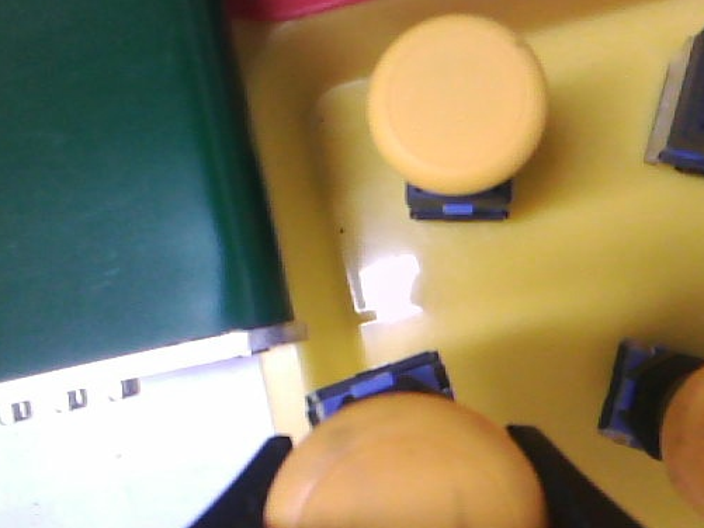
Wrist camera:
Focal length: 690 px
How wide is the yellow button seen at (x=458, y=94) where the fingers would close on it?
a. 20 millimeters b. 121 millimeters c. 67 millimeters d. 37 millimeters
d. 37 millimeters
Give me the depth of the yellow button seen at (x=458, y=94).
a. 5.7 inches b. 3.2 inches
a. 5.7 inches
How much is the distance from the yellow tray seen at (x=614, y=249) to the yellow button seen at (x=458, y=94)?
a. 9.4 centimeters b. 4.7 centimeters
a. 9.4 centimeters
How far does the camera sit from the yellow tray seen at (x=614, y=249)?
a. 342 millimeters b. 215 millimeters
b. 215 millimeters
